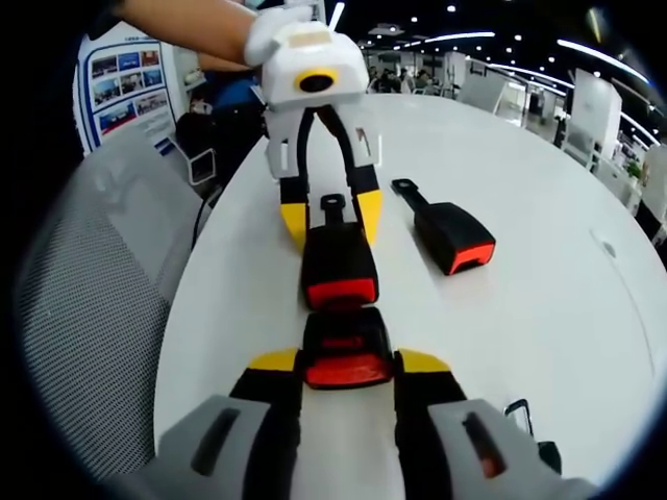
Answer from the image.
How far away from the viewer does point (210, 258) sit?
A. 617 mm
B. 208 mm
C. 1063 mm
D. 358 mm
B
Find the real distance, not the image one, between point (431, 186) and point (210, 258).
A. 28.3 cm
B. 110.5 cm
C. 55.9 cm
A
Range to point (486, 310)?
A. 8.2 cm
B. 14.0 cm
B
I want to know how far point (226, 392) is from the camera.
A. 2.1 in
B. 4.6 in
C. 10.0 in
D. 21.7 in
B
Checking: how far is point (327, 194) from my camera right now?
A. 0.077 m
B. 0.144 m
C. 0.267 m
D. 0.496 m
C
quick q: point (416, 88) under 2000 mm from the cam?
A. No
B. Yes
A
